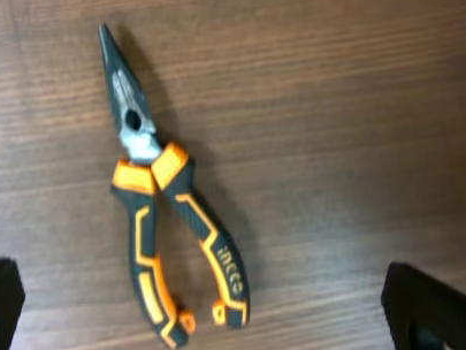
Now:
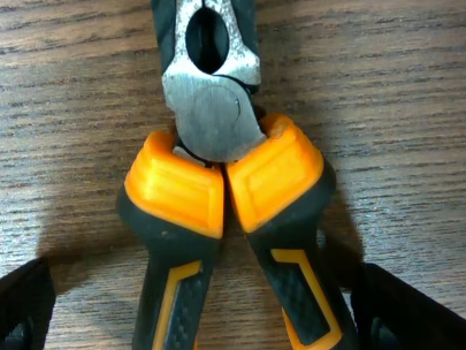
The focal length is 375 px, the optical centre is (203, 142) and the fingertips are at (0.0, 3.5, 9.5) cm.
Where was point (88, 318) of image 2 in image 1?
[94, 253]
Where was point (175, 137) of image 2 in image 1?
[128, 156]
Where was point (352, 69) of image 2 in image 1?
[200, 127]
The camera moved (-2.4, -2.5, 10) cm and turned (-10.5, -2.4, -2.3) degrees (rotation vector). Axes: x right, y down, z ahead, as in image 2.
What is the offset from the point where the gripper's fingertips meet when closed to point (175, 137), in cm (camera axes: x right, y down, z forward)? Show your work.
Match in image 1: (128, 156)
Lens distortion: small
Corrected for the turn = (128, 156) rotated by (10.5, 2.4, 2.3) degrees = (144, 84)
Parallax in y = 84 − 137 = -53 px
Pixels from centre = 84 − 142 = -58 px
Depth = (focal length × move down − pixels from centre × move ahead) / parallax = (375 × (-2.5) − (-58) × 10) / (-53) = (-937.5 − (-580)) / (-53) = -357.5 / (-53) = 6.7 cm
Right of the camera = (x − centre x) × depth / focal length = (175 − 203) × 6.7 / 375 = -0.5 cm
Down from the camera = (y − centre y) × depth / focal length = (137 − 142) × 6.7 / 375 = -0.1 cm
Offset = (right, down, depth) − fingertips = (-0.5, -0.1, 6.7) − (0.0, 3.5, 9.5) = (-0.5, -3.6, -2.8) cm
Between the fingers? no
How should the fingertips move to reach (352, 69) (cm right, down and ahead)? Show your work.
Match in image 1: (200, 127)
Lens distortion: small
Corrected for the turn = (200, 127) rotated by (10.5, 2.4, 2.3) degrees = (218, 57)
Parallax in x = 218 − 352 = -134 px
Pixels from centre = 218 − 203 = 15 px
Depth = (focal length × move right − pixels from centre × move ahead) / parallax = (375 × (-2.4) − 15 × 10) / (-134) = (-900 − 150) / (-134) = -1050 / (-134) = 7.8 cm
Right of the camera = (x − centre x) × depth / focal length = (352 − 203) × 7.8 / 375 = 3.1 cm
Down from the camera = (y − centre y) × depth / focal length = (69 − 142) × 7.8 / 375 = -1.5 cm
Offset = (right, down, depth) − fingertips = (3.1, -1.5, 7.8) − (0.0, 3.5, 9.5) = (3.1, -5.0, -1.7) cm
Between the fingers? no
